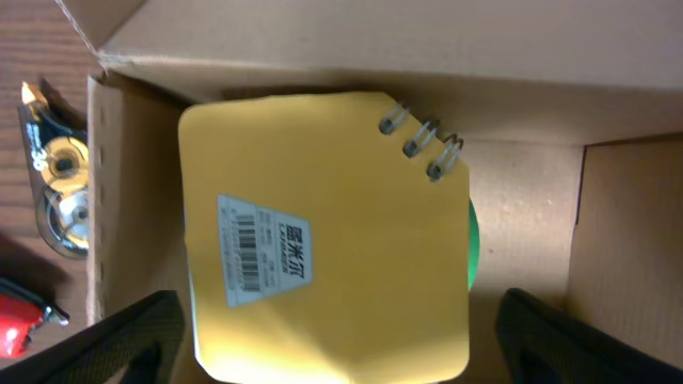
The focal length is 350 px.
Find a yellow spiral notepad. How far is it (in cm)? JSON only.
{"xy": [326, 238], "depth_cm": 9.1}
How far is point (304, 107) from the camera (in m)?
0.09
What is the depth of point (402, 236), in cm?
9.1
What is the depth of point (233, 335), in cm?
9.6
